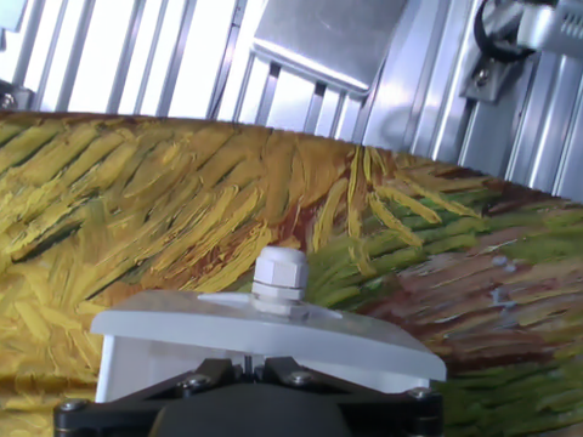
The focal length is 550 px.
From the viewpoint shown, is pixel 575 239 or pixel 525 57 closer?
pixel 525 57

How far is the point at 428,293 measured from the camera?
448mm

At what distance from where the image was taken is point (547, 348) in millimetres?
453

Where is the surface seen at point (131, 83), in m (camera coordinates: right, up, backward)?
(-0.130, 0.110, -0.439)

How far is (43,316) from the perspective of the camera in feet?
1.44

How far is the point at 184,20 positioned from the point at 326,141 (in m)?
0.15

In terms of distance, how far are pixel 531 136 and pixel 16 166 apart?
414mm

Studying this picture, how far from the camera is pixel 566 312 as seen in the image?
1.487ft

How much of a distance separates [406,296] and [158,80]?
10.46 inches

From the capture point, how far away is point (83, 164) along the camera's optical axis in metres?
0.43

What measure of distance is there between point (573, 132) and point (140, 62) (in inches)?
13.89

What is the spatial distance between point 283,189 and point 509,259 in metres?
0.19

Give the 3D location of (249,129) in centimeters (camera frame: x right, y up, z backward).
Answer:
(-3.3, 7.1, -43.6)

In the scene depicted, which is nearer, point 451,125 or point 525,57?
point 525,57

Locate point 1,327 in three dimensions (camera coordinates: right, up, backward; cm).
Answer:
(-23.5, -8.8, -43.5)

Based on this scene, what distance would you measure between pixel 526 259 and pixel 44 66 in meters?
0.42

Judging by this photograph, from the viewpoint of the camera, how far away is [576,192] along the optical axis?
45.4 centimetres

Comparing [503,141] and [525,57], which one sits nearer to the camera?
[525,57]

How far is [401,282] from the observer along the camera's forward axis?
0.45 meters

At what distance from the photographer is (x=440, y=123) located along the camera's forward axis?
0.45 m

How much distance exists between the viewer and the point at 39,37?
1.431 ft
